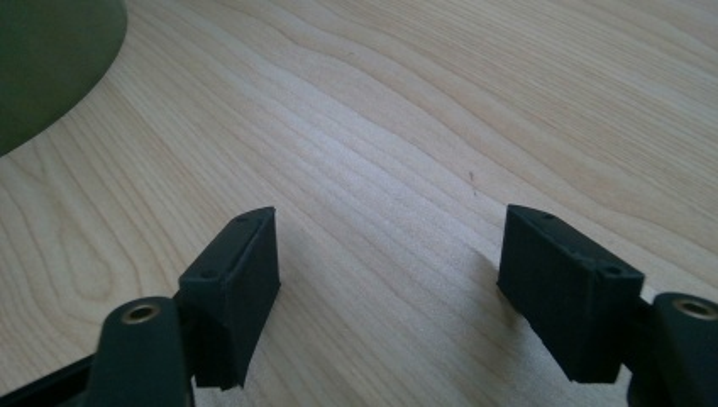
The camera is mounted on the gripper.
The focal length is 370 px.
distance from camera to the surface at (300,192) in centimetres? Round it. 12 centimetres.
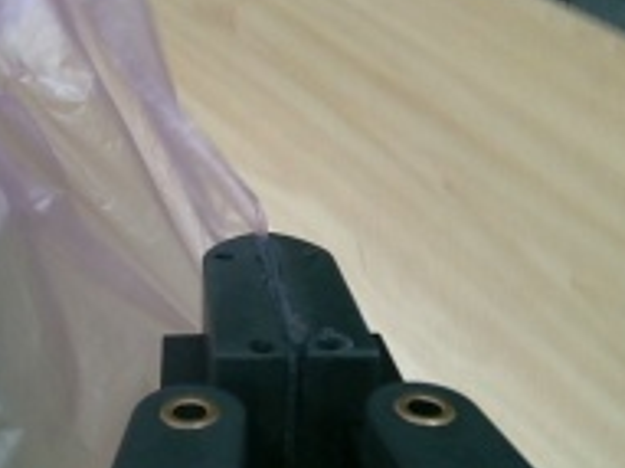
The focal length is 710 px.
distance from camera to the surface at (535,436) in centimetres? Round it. 28 centimetres.
